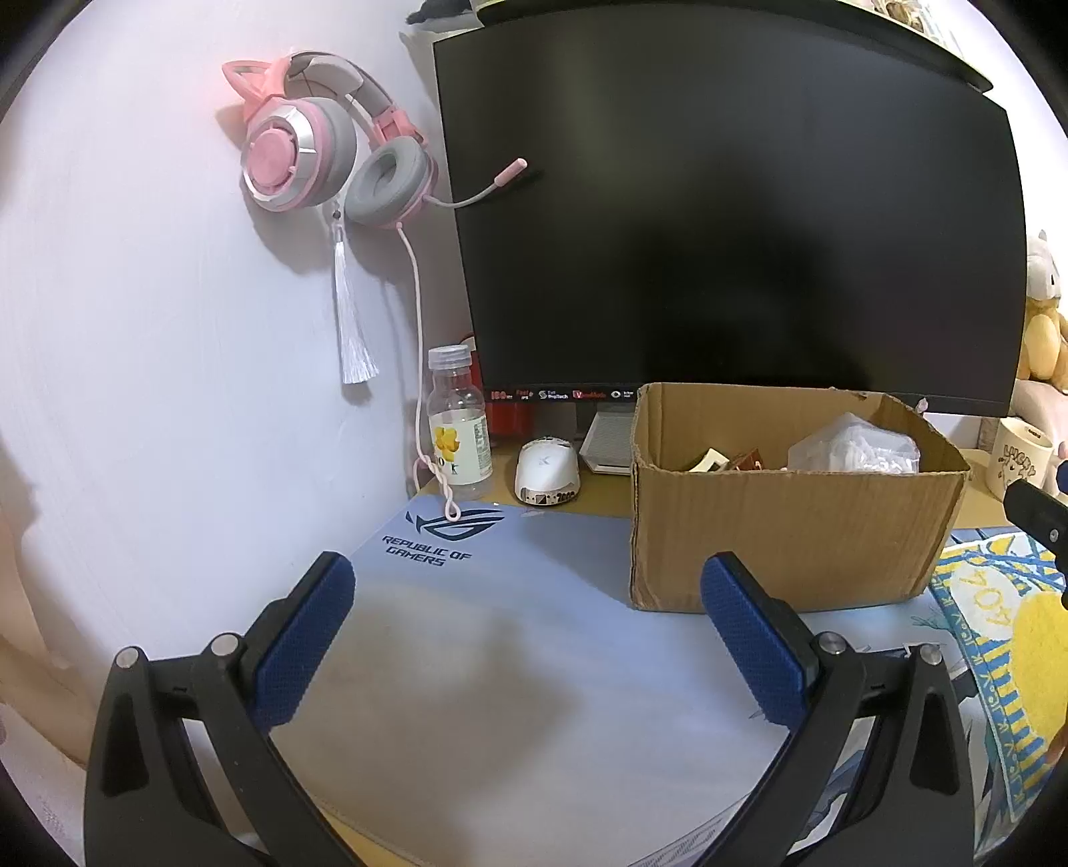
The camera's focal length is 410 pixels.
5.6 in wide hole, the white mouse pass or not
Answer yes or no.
yes
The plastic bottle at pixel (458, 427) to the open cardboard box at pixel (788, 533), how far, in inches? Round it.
They're about 11 in apart.
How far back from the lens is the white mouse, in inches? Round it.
15 in, roughly.
